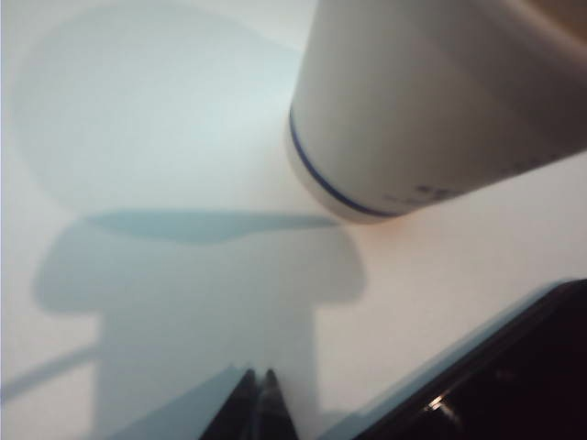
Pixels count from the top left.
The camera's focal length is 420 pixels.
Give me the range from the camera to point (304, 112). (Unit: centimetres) 10.3 cm
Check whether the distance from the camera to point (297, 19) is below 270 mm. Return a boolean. true
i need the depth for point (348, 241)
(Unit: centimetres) 12.0 cm
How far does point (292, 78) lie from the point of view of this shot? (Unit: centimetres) 12.8 cm
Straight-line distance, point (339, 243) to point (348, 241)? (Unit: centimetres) 0.3 cm
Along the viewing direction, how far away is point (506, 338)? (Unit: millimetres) 117 mm
